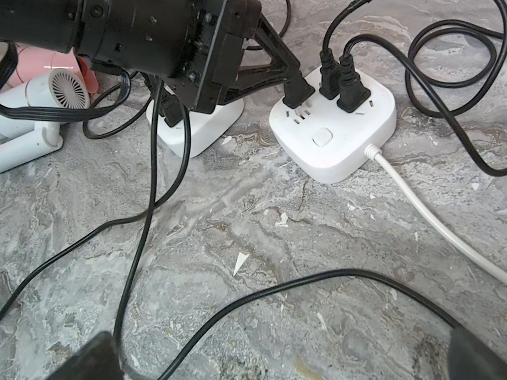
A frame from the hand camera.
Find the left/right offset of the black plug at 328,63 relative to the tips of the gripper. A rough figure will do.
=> About 0.04 metres right, I think.
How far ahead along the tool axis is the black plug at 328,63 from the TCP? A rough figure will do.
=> Around 0.24 metres to go.
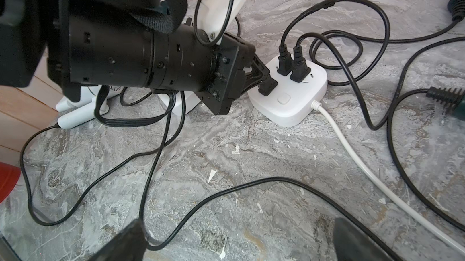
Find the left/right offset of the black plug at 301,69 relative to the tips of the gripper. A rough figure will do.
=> About 0.08 metres right, I think.
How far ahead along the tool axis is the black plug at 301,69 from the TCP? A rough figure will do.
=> Around 0.21 metres to go.
